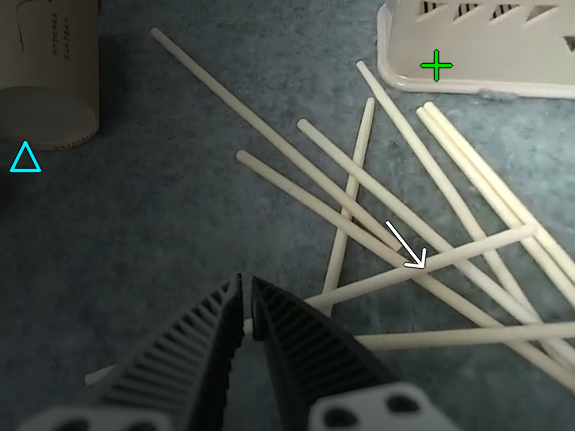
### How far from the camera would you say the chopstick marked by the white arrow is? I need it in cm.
17.8 cm

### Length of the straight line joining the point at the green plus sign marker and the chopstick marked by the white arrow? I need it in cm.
10.6 cm

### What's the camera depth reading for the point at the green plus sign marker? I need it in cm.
21.1 cm

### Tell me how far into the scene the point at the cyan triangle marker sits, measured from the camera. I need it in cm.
22.2 cm

